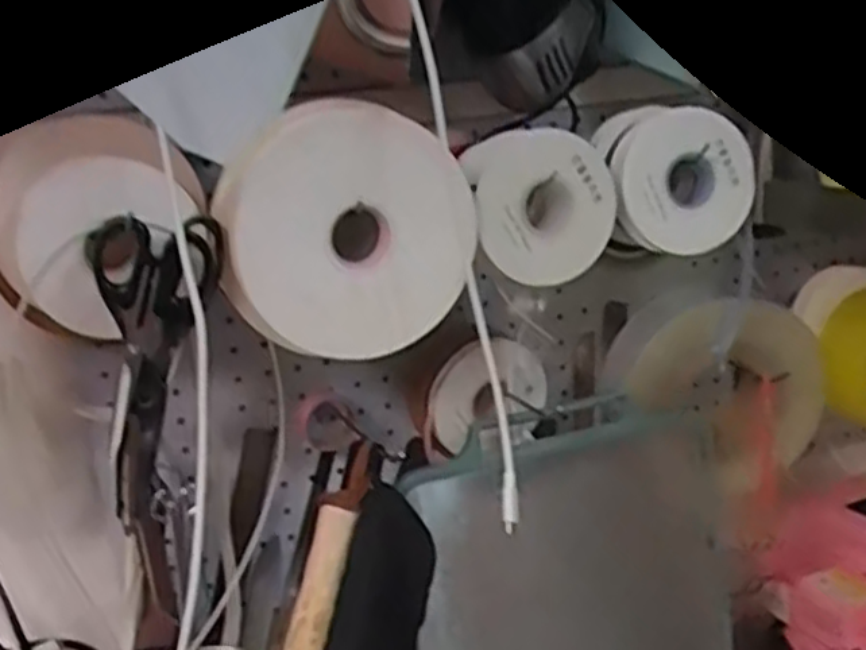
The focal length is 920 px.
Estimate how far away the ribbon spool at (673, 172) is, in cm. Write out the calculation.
Edge pixels: (590, 143), (748, 143)
Actual size ≈ 11.5 cm
Size in the image = 748 - 590 = 158 px
Depth = focal length × actual size / size in the image = 920 × 11.5 / 158 = 67.0 cm
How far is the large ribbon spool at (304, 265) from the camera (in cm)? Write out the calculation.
Edge pixels: (210, 212), (476, 212)
Actual size ≈ 16.4 cm
Size in the image = 476 - 210 = 266 px
Depth = focal length × actual size / size in the image = 920 × 16.4 / 266 = 56.7 cm
